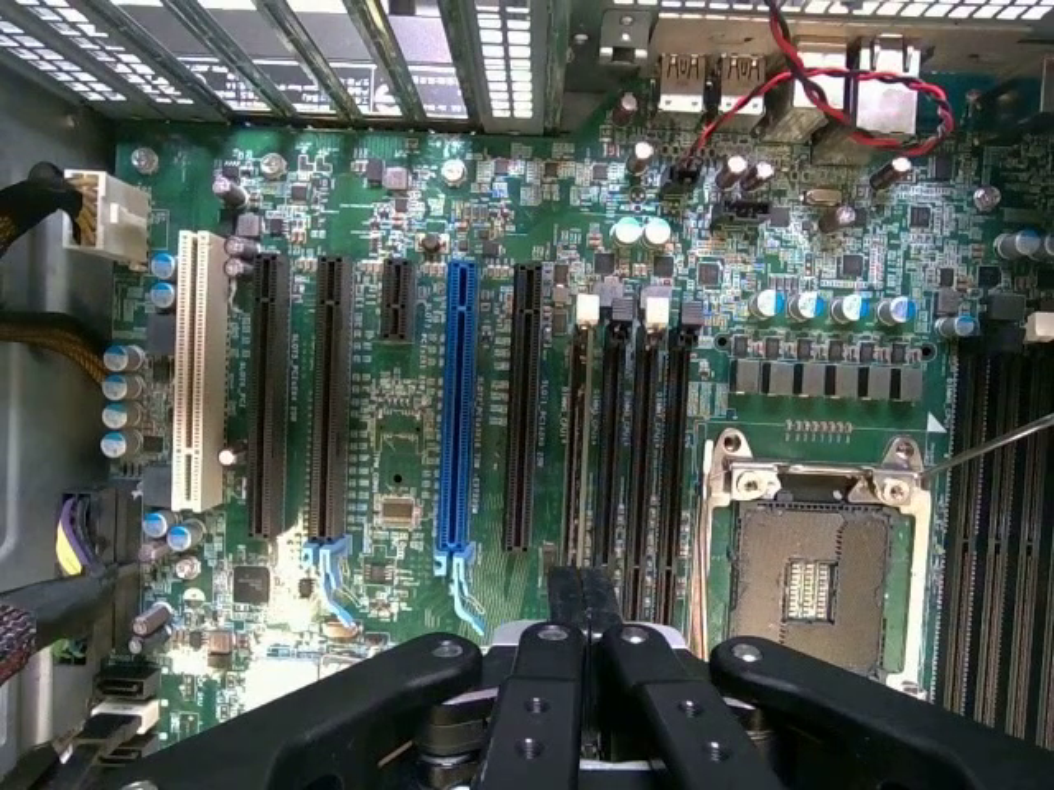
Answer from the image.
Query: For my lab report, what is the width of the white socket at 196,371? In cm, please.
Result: 1.5 cm, roughly.
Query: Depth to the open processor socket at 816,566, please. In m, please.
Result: Looks like 0.207 m.
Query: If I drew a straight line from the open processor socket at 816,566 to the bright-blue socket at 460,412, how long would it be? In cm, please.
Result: Around 12.4 cm, point to point.
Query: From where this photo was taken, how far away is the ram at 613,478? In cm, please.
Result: Approximately 20.5 cm.
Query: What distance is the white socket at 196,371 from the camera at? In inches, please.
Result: About 7.6 in.
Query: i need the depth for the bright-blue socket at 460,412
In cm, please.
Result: I'd estimate 20.4 cm.
